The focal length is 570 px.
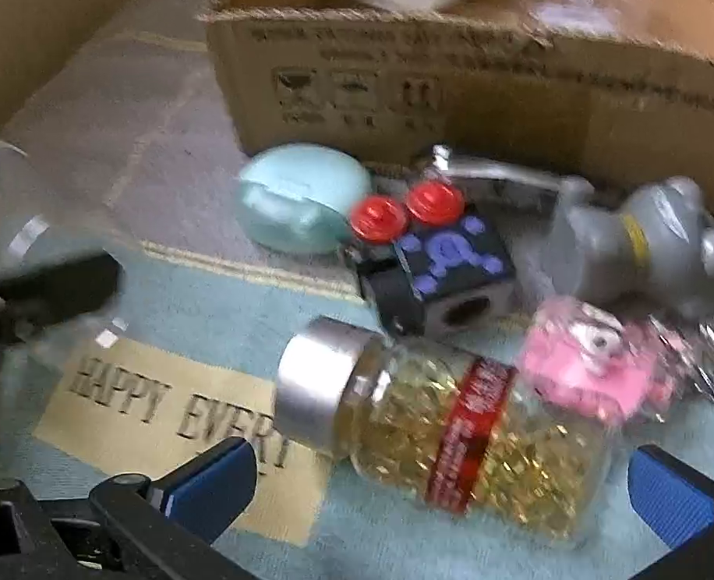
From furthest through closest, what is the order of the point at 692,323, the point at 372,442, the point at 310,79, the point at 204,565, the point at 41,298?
1. the point at 310,79
2. the point at 692,323
3. the point at 372,442
4. the point at 41,298
5. the point at 204,565

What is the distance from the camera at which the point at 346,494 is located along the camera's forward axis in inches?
6.93

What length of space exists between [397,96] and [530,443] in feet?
0.45

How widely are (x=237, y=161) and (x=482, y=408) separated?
0.18m

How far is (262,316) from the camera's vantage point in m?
0.22

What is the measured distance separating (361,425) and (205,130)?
19.2 centimetres

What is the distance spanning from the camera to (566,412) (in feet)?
0.47

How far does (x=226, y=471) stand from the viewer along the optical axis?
0.12 m

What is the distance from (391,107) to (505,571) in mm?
170

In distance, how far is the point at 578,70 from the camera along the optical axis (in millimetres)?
179

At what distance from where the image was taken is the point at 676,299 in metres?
0.18

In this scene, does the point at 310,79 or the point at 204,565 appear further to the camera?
the point at 310,79

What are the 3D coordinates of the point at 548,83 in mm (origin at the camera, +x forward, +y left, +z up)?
(187, -65, 73)

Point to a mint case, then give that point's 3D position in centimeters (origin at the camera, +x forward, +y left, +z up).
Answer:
[301, 199], at (21.9, 2.2, 3.4)

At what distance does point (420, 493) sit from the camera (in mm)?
149

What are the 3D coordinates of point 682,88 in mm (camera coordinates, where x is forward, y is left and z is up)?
(169, -109, 71)

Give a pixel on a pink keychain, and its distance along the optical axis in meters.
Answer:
(589, 370), 0.163 meters

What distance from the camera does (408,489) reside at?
5.92 inches
